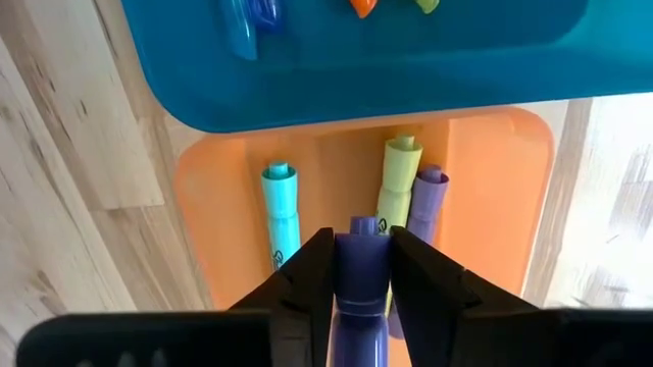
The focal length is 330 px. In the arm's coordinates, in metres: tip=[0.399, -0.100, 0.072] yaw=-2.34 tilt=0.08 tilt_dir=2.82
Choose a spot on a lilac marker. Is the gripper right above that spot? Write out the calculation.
Lilac marker: at (429, 209)
Where the gripper would land: (366, 238)
Error right in the picture ≈ 0.042 m
Error up in the picture ≈ -0.025 m, after correcting for the viewing angle (in raw pixels, the point is above the landing spot)
Picture right, in the arm's axes = (cos(yaw), sin(yaw)) = (cos(-2.34), sin(-2.34)) = (-0.696, -0.718)
Picture up, in the arm's axes = (-sin(yaw), cos(yaw)) = (0.718, -0.696)
Move = error right · picture right + error up · picture up = 0.042 · (-0.696, -0.718) + (-0.025) · (0.718, -0.696) = (-0.047, -0.013) m
New position = tip + move = (0.399, -0.100) + (-0.047, -0.013) = (0.352, -0.113) m
Distance to move = √((-0.047)² + (-0.013)²) = 0.049 m
Lined up (within 0.02 m)? 0.049 ≥ 0.02, so no
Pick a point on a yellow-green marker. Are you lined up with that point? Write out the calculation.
Yellow-green marker: at (398, 189)
Where the gripper would land: (366, 238)
Error right in the picture ≈ 0.025 m
Error up in the picture ≈ -0.013 m, after correcting for the viewing angle (in raw pixels, the point is above the landing spot)
Picture right, in the arm's axes = (cos(yaw), sin(yaw)) = (cos(-2.34), sin(-2.34)) = (-0.696, -0.718)
Picture up, in the arm's axes = (-sin(yaw), cos(yaw)) = (0.718, -0.696)
Move = error right · picture right + error up · picture up = 0.025 · (-0.696, -0.718) + (-0.013) · (0.718, -0.696) = (-0.027, -0.009) m
New position = tip + move = (0.399, -0.100) + (-0.027, -0.009) = (0.372, -0.109) m
Distance to move = √((-0.027)² + (-0.009)²) = 0.028 m
Lined up (within 0.02 m)? 0.028 ≥ 0.02, so no
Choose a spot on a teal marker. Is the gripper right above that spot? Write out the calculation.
Teal marker: at (280, 214)
Where the gripper would land: (366, 238)
Error right in the picture ≈ -0.037 m
Error up in the picture ≈ -0.029 m, after correcting for the viewing angle (in raw pixels, the point is above the landing spot)
Picture right, in the arm's axes = (cos(yaw), sin(yaw)) = (cos(-2.34), sin(-2.34)) = (-0.696, -0.718)
Picture up, in the arm's axes = (-sin(yaw), cos(yaw)) = (0.718, -0.696)
Move = error right · picture right + error up · picture up = -0.037 · (-0.696, -0.718) + (-0.029) · (0.718, -0.696) = (0.005, 0.047) m
New position = tip + move = (0.399, -0.100) + (0.005, 0.047) = (0.404, -0.053) m
Distance to move = √(0.005² + 0.047²) = 0.047 m
Lined up (within 0.02 m)? 0.047 ≥ 0.02, so no
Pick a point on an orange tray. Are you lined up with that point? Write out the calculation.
Orange tray: at (480, 184)
Where the gripper would land: (366, 238)
Error right in the picture ≈ 0.077 m
Error up in the picture ≈ -0.019 m, after correcting for the viewing angle (in raw pixels, the point is above the landing spot)
Picture right, in the arm's axes = (cos(yaw), sin(yaw)) = (cos(-2.34), sin(-2.34)) = (-0.696, -0.718)
Picture up, in the arm's axes = (-sin(yaw), cos(yaw)) = (0.718, -0.696)
Move = error right · picture right + error up · picture up = 0.077 · (-0.696, -0.718) + (-0.019) · (0.718, -0.696) = (-0.067, -0.042) m
New position = tip + move = (0.399, -0.100) + (-0.067, -0.042) = (0.332, -0.142) m
Distance to move = √((-0.067)² + (-0.042)²) = 0.079 m
Lined up (within 0.02 m)? 0.079 ≥ 0.02, so no
